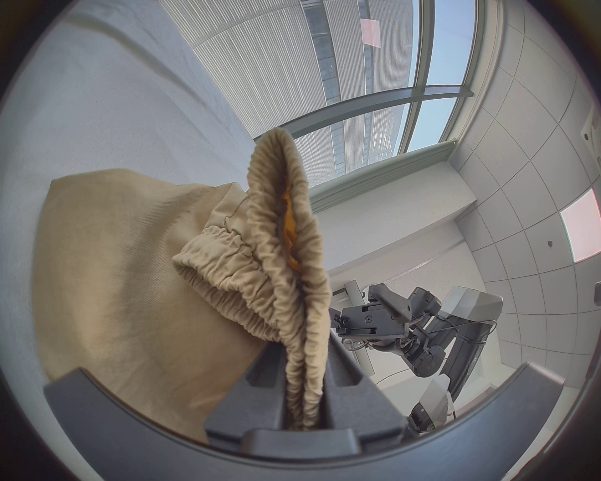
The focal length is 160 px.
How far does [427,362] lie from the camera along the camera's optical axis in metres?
0.190

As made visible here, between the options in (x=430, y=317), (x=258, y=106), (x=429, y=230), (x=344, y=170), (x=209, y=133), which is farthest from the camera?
(x=429, y=230)

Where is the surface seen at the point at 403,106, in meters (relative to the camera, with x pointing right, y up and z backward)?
(1.034, 1.346, -1.158)

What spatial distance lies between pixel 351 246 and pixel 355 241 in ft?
0.249

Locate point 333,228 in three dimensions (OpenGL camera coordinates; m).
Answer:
(0.419, 0.154, -2.018)

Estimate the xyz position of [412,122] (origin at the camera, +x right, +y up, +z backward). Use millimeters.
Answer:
(1271, 1343, -1348)

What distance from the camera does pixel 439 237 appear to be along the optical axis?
2.331 metres

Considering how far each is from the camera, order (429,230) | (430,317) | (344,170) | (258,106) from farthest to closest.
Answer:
1. (429,230)
2. (344,170)
3. (258,106)
4. (430,317)

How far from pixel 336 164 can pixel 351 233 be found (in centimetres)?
84.5

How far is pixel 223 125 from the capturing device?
49.5 cm

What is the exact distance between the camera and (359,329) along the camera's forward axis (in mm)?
209

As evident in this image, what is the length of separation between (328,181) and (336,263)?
967 millimetres

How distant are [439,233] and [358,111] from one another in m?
2.560

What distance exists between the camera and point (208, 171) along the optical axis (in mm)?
301

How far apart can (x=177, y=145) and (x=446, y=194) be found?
9.186 ft

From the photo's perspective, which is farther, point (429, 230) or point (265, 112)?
point (429, 230)

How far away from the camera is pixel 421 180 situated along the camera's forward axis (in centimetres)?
188.1

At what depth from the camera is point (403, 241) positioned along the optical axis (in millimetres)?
1991

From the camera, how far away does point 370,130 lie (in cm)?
136.5

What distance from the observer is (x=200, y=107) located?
340 millimetres

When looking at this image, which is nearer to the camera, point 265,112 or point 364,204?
point 265,112

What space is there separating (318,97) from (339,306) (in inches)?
100.69
